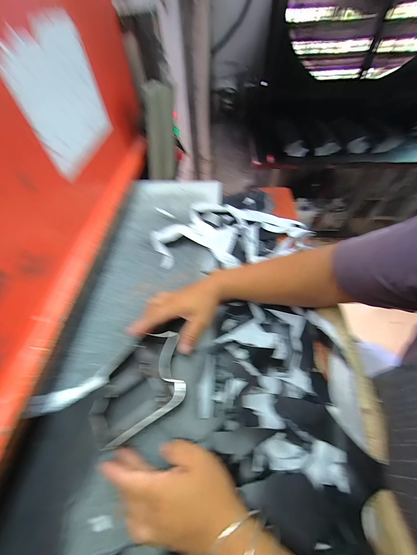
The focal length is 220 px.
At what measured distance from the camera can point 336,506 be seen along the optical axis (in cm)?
25.6

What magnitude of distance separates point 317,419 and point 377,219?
6.778ft

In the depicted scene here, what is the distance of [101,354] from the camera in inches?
14.13

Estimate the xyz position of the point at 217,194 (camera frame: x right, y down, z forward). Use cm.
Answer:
(2.6, -24.1, 62.9)

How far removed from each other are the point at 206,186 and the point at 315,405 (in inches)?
22.91

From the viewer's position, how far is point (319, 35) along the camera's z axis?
1.24 metres

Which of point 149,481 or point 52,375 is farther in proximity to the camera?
point 52,375

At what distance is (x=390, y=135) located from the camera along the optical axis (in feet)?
4.38

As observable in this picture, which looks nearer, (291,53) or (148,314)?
(148,314)

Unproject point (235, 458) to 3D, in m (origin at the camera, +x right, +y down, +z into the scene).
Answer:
(0.034, 0.226, 0.269)

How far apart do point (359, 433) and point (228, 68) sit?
1658mm

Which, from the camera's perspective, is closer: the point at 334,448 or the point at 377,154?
the point at 334,448

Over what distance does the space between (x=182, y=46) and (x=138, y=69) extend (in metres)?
0.70

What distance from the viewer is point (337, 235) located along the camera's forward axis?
6.293 ft

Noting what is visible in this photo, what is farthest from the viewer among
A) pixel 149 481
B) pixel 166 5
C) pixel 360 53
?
pixel 360 53

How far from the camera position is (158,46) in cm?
64.4

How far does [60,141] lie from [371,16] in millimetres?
1624

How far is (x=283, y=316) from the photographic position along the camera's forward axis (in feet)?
1.32

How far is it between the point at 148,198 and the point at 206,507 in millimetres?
632

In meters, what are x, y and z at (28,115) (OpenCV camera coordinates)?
(-0.244, -0.220, 0.293)

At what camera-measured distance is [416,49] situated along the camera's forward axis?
1.21 metres

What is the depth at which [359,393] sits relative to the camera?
0.976 ft

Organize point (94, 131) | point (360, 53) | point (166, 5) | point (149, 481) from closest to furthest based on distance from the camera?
point (149, 481), point (94, 131), point (166, 5), point (360, 53)
